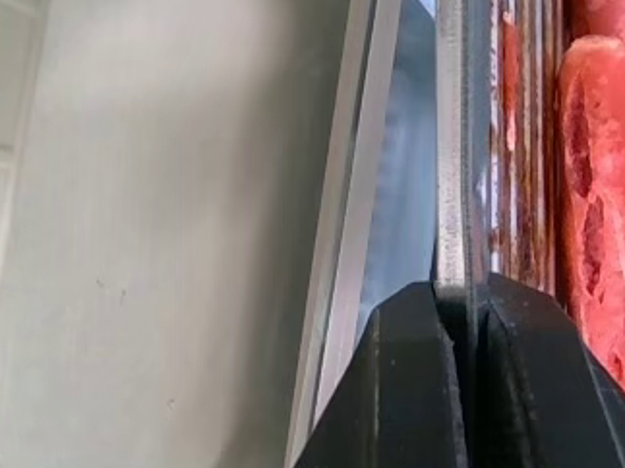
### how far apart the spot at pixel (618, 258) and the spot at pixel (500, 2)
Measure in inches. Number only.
2.4

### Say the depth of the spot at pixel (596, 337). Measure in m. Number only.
0.131

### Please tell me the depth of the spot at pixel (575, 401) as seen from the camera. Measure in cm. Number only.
6.5

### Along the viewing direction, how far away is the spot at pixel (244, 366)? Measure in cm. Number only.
26.8

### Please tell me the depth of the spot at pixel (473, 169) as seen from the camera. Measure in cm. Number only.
7.8

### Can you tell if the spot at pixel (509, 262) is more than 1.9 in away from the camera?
Yes.

